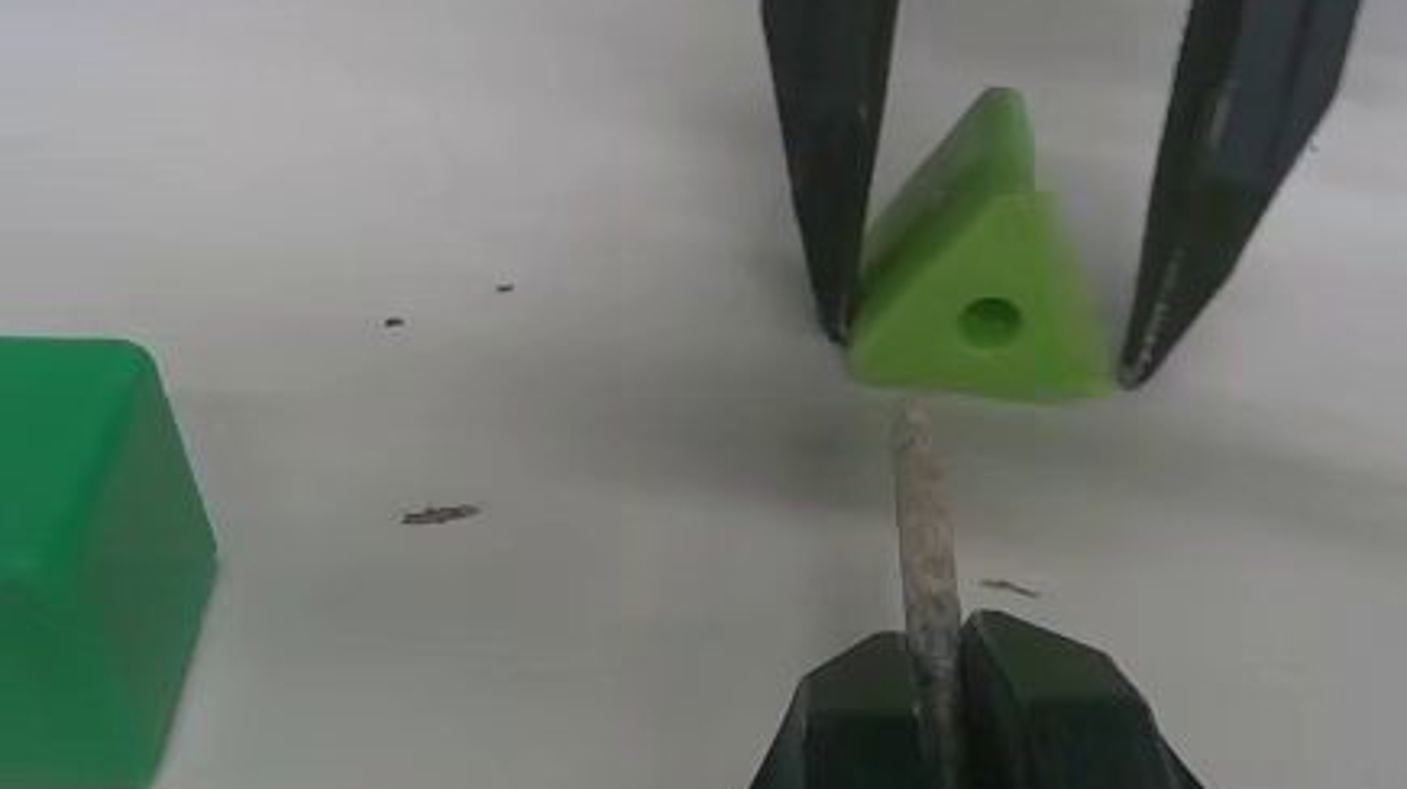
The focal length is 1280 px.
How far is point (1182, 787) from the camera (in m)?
0.075
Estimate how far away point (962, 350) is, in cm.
15.8
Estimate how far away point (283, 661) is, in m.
0.122
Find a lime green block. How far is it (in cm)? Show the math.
Location: (978, 289)
Opposite edges: (981, 95), (981, 396)
Size in the image = 396 - 95 = 301 px
Actual size: about 3.8 cm
Distance from the camera = focal length * actual size / size in the image = 1280 * 3.8 / 301 = 16.2 cm
